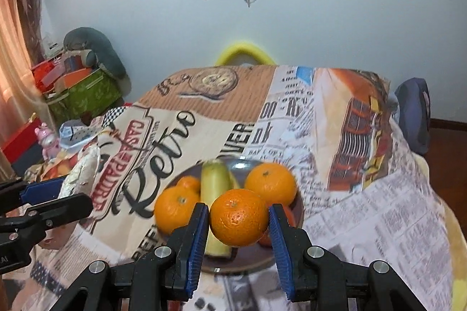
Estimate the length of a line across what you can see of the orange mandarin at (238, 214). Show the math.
True span ≈ 3.3 cm
Edge pixels: (234, 246), (243, 188)
Apparent span = sqrt((243 - 234)^2 + (246 - 188)^2) = 59 px
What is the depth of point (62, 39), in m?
1.267
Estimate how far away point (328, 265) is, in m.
0.068
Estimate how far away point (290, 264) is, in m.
0.074
